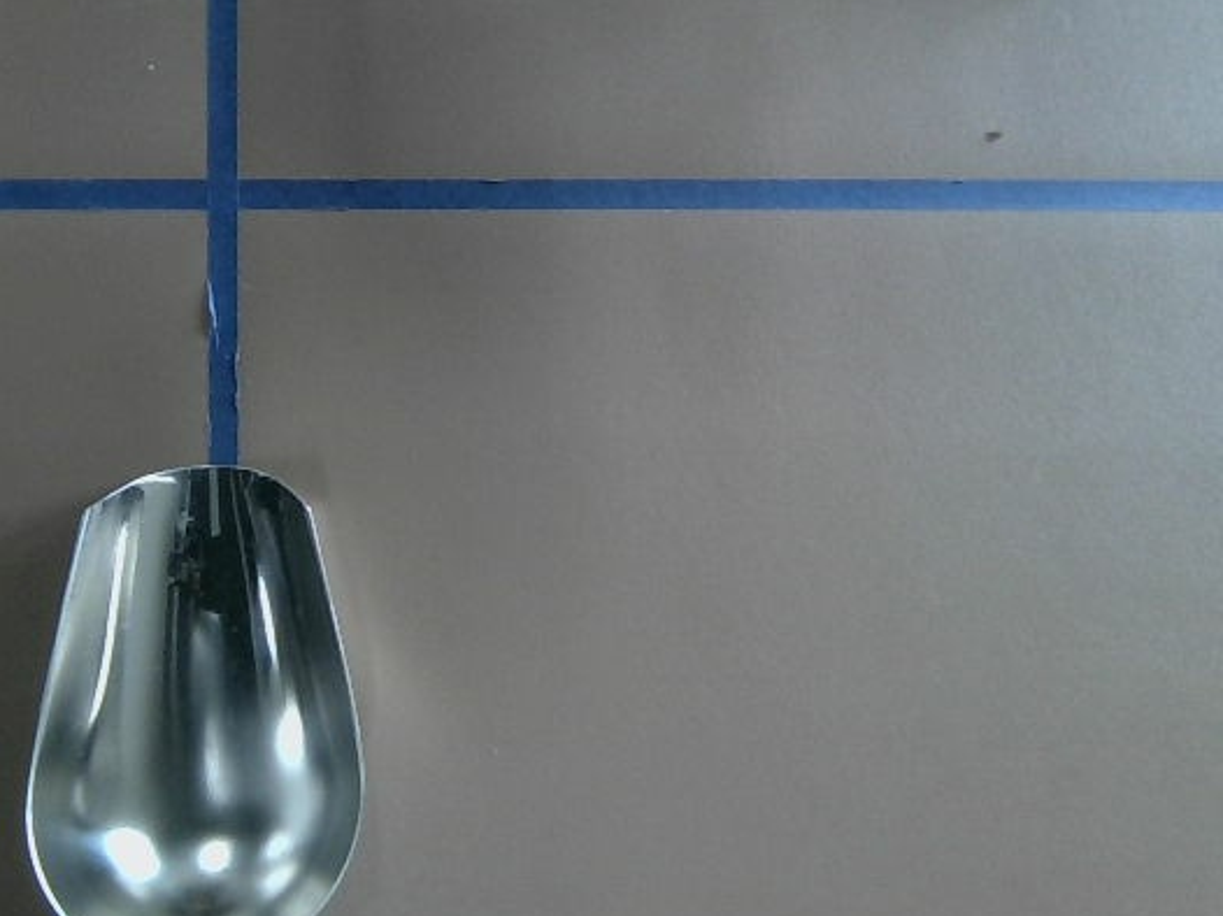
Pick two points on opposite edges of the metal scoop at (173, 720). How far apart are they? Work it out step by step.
Physical span ≈ 9.5 cm
Opposite edges: (38, 720), (356, 720)
Span in the image = 356 - 38 = 318 px
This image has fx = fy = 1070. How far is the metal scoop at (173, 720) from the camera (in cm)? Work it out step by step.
Depth = focal length · physical span / span in the image = 1070 · 9.5 / 318 = 32.0 cm
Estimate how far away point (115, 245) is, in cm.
35.2
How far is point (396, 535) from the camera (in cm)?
35.7
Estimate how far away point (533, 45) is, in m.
0.36
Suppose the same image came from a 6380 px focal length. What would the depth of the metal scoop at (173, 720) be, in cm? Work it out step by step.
Depth = focal length · physical span / span in the image = 6380 · 9.5 / 318 = 190.6 cm
